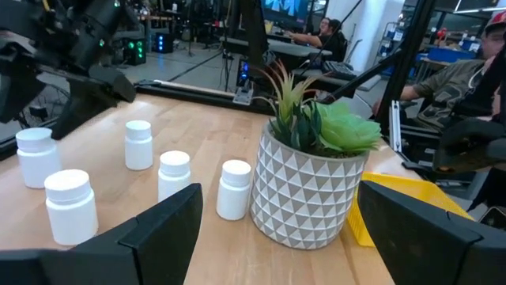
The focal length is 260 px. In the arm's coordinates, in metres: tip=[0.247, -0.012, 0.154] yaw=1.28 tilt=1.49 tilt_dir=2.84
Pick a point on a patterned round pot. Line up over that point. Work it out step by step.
Patterned round pot: at (304, 197)
Where the gripper would land: below the image
Gap right in the image ~ 0.060 m
Gap up in the image ~ 0.135 m
Image right, in the arm's axes = (cos(yaw), sin(yaw)) = (cos(1.28), sin(1.28)) = (0.287, 0.958)
Image up, in the arm's axes = (-sin(yaw), cos(yaw)) = (-0.958, 0.287)
Move = gap right * image right + gap up * image up = 0.060 * (0.287, 0.958) + 0.135 * (-0.958, 0.287) = (-0.112, 0.096) m
Target = tip + move = (0.247, -0.012) + (-0.112, 0.096) = (0.135, 0.084) m
Length of the move = sqrt((-0.112)**2 + 0.096**2) = 0.148 m
Lined up before moving (within 0.02 m)? 0.148 >= 0.02, so no
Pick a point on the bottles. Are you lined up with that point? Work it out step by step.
Bottles: at (175, 174)
Where the gripper would land: below the image
Gap right in the image ~ -0.089 m
Gap up in the image ~ 0.172 m
Image right, in the arm's axes = (cos(yaw), sin(yaw)) = (cos(1.28), sin(1.28)) = (0.287, 0.958)
Image up, in the arm's axes = (-sin(yaw), cos(yaw)) = (-0.958, 0.287)
Move = gap right * image right + gap up * image up = -0.089 * (0.287, 0.958) + 0.172 * (-0.958, 0.287) = (-0.190, -0.036) m
Target = tip + move = (0.247, -0.012) + (-0.190, -0.036) = (0.057, -0.048) m
Length of the move = sqrt((-0.190)**2 + (-0.036)**2) = 0.193 m
Lined up (within 0.02 m)? 0.193 >= 0.02, so no
